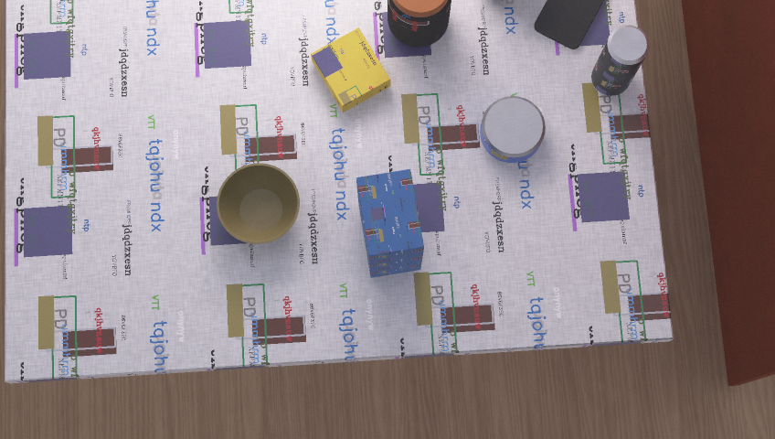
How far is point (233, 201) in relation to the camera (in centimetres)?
164.7

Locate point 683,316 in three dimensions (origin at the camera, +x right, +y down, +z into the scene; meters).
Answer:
(0.585, 0.193, 2.462)

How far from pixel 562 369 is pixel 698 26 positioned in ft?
2.412

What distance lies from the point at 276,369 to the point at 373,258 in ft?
3.237

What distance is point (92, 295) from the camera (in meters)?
1.632

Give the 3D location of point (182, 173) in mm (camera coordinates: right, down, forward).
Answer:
(-275, -62, 1668)

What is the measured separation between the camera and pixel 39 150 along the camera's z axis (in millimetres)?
1675

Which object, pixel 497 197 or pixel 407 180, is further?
pixel 497 197

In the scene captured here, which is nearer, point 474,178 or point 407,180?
point 407,180

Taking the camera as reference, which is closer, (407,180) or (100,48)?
(407,180)

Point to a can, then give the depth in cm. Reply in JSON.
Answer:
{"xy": [620, 59], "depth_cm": 156.4}

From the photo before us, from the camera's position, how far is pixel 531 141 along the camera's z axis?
1.642 meters

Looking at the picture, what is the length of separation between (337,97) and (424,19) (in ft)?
0.518

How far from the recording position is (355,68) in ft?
5.478

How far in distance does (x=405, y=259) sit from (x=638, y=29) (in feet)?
1.355

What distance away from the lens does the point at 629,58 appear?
5.126 feet

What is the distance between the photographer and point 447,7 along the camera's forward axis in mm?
1614

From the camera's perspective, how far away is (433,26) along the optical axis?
163.5 cm
